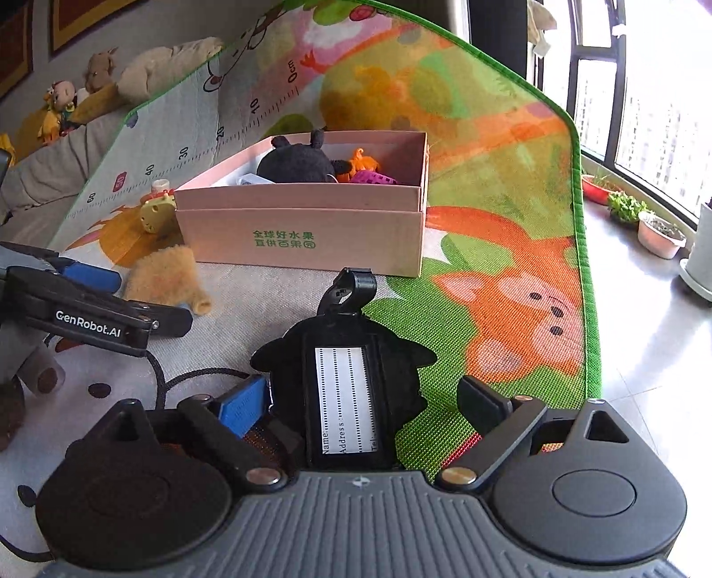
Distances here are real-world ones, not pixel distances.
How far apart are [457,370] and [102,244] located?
403mm

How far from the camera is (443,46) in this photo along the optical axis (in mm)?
346

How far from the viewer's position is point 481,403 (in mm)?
108

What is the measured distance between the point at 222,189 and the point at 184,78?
707 mm

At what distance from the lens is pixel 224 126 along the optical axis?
55.7 centimetres

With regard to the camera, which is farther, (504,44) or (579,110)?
(579,110)

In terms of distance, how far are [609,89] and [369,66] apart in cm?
279.1

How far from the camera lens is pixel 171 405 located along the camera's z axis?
0.156 metres

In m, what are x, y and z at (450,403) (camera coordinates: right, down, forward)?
(0.045, 0.052, 0.155)

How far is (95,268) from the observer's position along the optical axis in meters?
0.208

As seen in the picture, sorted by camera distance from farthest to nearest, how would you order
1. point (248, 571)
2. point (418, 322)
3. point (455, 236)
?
point (455, 236) > point (418, 322) > point (248, 571)

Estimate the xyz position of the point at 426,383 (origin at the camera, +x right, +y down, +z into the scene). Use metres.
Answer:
(0.033, 0.043, 0.162)

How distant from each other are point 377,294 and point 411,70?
34.4 centimetres

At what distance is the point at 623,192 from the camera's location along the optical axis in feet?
5.379

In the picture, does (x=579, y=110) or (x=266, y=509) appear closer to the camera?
(x=266, y=509)

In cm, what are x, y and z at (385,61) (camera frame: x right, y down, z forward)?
(3.5, -33.1, 37.6)

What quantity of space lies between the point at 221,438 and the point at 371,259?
0.592 feet

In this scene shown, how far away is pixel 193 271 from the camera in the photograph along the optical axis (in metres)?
0.236

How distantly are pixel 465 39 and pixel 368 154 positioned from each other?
1.866 feet

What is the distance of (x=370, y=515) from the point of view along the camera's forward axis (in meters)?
0.046

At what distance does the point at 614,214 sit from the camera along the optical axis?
1.622 metres

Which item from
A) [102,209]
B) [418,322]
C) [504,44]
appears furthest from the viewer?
[504,44]

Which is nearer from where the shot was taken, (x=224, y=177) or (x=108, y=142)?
(x=224, y=177)
